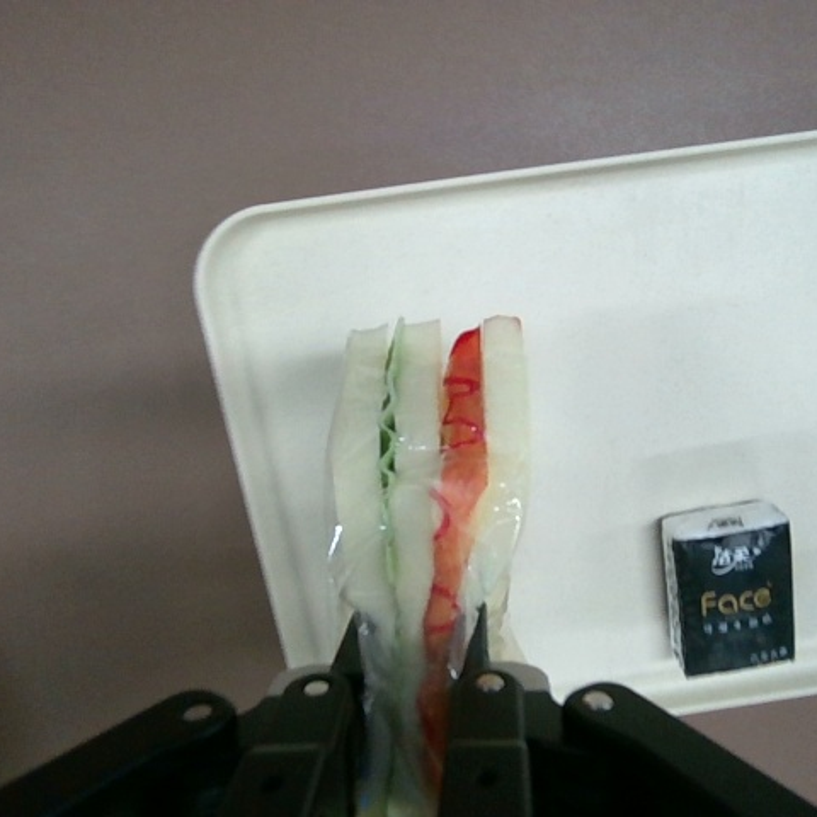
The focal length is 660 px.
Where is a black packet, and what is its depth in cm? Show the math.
Position in the image: (725, 552)
Edge pixels: (723, 505), (737, 668)
Size in pixels = √((737 − 723)² + (668 − 505)²) = 164 px
Real size ≈ 7.8 cm
Depth = focal length × real size ÷ size in pixels = 660 × 7.8 ÷ 164 = 31.4 cm
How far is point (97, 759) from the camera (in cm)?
9.6
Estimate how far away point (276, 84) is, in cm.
26.6
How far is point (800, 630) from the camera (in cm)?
33.5
